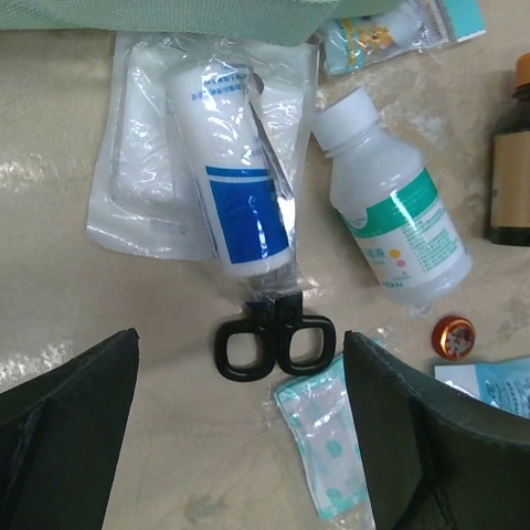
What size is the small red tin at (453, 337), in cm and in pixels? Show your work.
Physical span ≈ 2.5 cm
Edges: (446, 359), (460, 317)
Span in the image = √((460 - 446)² + (359 - 317)²) = 44 px
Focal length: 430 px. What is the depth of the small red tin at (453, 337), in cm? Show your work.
Depth = focal length × physical span / span in the image = 430 × 2.5 / 44 = 24.4 cm
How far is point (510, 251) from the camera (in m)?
0.260
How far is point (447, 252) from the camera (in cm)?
19.3
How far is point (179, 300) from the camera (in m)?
0.207
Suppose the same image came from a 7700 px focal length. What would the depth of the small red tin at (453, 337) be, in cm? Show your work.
Depth = focal length × physical span / span in the image = 7700 × 2.5 / 44 = 437.5 cm
